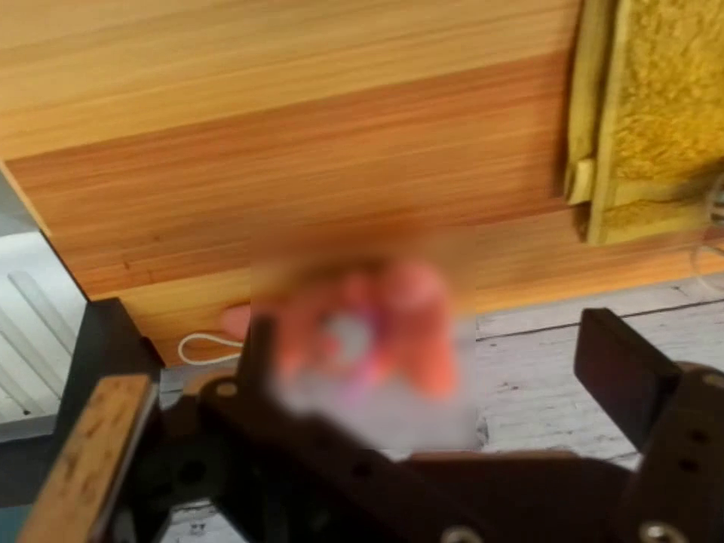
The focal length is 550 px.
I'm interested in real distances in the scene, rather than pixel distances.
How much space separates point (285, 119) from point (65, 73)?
5.9 cm

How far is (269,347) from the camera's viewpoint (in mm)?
131

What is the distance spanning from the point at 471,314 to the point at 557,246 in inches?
1.73

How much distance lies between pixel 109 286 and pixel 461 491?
15.5cm

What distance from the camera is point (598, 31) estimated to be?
0.485ft

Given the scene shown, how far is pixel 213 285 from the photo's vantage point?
20.2 centimetres

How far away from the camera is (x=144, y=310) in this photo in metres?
0.207

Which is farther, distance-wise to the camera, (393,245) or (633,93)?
(393,245)

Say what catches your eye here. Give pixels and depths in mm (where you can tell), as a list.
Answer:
- yellow towel [717, 75]: 150 mm
- wood-grain panel [529, 385]: 206 mm
- butcher-block table [280, 99]: 155 mm
- pink plush toy [378, 325]

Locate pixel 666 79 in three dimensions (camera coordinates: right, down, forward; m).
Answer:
(0.080, -0.051, 0.150)

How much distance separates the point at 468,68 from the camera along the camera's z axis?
0.155 meters

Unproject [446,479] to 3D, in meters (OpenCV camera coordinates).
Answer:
(0.014, 0.034, 0.091)

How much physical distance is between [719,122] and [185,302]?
7.12 inches

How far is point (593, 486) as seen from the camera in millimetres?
89

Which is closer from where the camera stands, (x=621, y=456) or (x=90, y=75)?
(x=90, y=75)

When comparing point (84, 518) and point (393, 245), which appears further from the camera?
point (393, 245)

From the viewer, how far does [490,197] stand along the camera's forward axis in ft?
0.615

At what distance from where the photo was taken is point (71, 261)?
0.188 m
